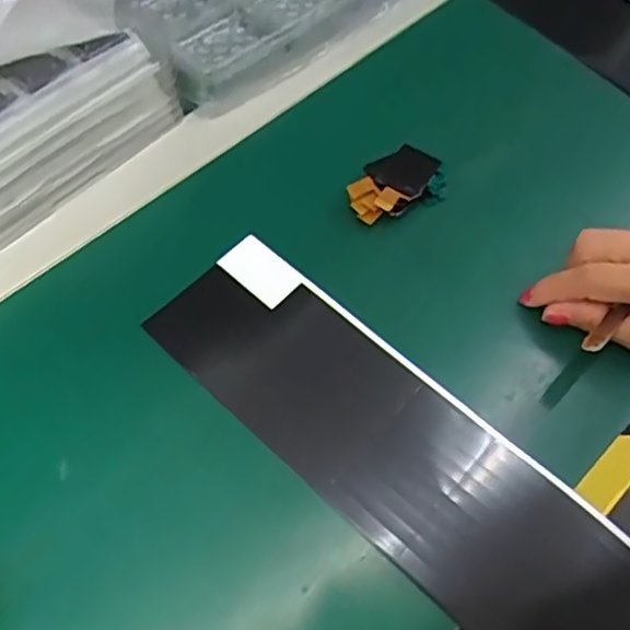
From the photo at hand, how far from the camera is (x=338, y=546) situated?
0.970 ft

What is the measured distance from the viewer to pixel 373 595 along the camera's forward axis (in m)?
0.285

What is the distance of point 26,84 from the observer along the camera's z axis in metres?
0.356

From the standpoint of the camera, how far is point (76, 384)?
0.344m

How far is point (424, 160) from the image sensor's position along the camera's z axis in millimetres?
395

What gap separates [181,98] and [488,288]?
15.51 inches

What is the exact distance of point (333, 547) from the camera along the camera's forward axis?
29.6cm

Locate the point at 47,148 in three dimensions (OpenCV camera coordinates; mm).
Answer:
(-152, -95, 364)

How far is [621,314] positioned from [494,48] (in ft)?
0.971

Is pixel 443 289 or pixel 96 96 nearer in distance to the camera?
pixel 96 96

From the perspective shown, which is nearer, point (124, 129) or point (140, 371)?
point (140, 371)

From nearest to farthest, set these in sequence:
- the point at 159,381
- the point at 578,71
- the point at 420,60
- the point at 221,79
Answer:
the point at 159,381 → the point at 221,79 → the point at 578,71 → the point at 420,60

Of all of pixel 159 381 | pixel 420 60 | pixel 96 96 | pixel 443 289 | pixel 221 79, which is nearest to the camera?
pixel 159 381

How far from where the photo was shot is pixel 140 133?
41.3 cm

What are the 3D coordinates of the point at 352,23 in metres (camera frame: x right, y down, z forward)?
(0.028, -0.220, 0.484)

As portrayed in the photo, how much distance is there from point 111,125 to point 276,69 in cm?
12.9

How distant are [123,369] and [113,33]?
0.192 metres

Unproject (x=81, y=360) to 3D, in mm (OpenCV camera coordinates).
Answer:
(-127, 25, 348)

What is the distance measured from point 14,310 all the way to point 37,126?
103mm

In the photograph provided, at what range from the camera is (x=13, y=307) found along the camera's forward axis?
0.357m

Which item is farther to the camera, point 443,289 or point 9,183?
point 443,289

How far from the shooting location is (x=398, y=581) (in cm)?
28.7

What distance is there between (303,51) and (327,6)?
0.147 feet
